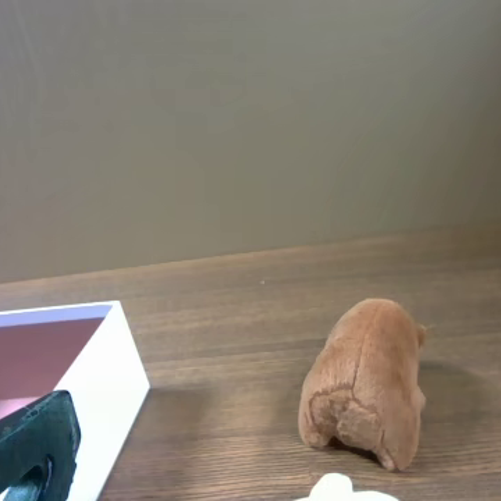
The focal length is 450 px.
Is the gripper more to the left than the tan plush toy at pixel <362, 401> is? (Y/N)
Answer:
Y
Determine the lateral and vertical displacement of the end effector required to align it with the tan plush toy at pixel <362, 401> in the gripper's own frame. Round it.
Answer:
Right 1 inch / down 5 inches
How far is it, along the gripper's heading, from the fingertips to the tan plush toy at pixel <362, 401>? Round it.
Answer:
Around 6 inches
